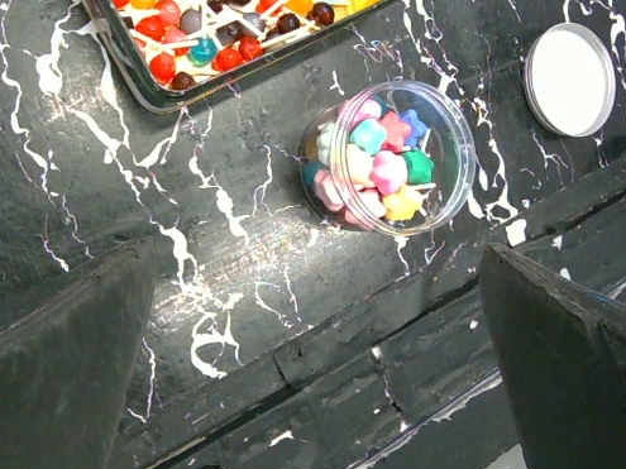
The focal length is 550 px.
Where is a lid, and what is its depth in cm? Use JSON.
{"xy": [569, 80], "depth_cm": 41.5}
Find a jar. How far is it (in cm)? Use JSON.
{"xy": [387, 144], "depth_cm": 31.4}
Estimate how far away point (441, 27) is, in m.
0.372
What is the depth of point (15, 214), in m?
0.267
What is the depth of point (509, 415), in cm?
38.7
